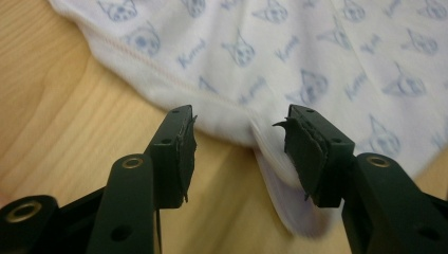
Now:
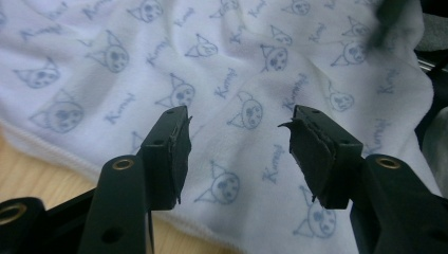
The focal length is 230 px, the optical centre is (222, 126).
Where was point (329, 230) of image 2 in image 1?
hidden
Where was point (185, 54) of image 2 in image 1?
[253, 13]
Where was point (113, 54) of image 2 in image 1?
out of view
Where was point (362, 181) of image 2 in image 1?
on the gripper
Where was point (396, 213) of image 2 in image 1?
on the gripper
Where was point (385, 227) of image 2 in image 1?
on the gripper
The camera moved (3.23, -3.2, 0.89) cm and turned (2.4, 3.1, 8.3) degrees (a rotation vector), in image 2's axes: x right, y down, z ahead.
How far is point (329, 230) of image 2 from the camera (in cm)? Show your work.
Match in image 1: hidden, so can't triangulate
Depth by eye ≈ 13.3 cm
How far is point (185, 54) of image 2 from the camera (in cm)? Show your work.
Match in image 1: (253, 13)
Lens distortion: small
Corrected for the turn = (253, 13) rotated by (-2.4, -3.1, -8.3) degrees = (224, 23)
Shift in x = 224 − 185 = 39 px
Pixels from centre = 224 − 222 = 2 px
Depth = (focal length × move right − pixels from centre × move ahead) / shift = (230 × 3.23 − 2 × 0.89) / 39 = (742.9 − 1.78) / 39 = 741.12 / 39 = 19.0 cm
